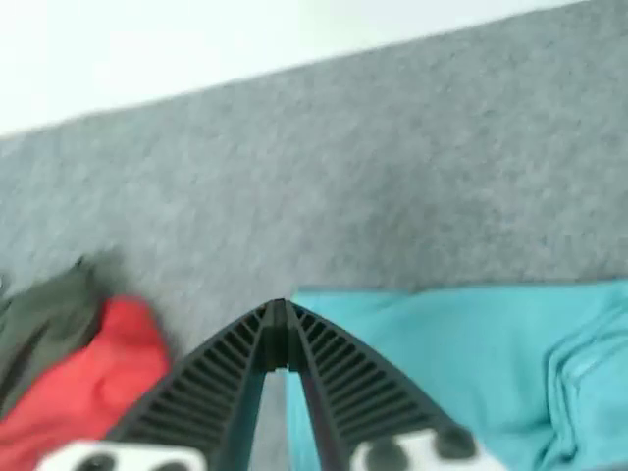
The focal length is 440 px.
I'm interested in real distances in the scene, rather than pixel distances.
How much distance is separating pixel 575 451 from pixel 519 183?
0.20 meters

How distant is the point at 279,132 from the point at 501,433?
290 mm

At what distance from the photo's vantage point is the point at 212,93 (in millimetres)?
412

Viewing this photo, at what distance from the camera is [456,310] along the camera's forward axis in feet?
1.08

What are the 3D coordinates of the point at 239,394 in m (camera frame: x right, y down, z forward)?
(-0.015, 0.033, 0.092)

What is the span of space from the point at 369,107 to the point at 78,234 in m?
0.27

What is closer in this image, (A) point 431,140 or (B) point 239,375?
(B) point 239,375

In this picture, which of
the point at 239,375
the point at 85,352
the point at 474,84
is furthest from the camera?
the point at 474,84

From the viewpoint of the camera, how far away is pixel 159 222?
0.37 m

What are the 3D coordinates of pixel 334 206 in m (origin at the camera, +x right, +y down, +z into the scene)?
(0.018, -0.024, 0.365)

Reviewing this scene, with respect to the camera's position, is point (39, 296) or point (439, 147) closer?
point (39, 296)

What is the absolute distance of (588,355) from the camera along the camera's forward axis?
314 millimetres

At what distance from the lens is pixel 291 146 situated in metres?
0.39

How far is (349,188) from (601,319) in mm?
207

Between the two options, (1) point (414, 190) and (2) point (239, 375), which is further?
(1) point (414, 190)

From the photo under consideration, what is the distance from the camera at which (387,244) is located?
351 millimetres

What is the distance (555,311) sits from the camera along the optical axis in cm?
32.4

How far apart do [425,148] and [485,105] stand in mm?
69

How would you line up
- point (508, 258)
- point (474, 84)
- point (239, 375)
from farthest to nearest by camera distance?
point (474, 84) → point (508, 258) → point (239, 375)

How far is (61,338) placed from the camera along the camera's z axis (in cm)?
28.9

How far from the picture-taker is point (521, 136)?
1.238 feet

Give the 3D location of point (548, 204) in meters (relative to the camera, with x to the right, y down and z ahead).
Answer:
(0.188, -0.025, 0.355)

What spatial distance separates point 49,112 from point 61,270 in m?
0.16
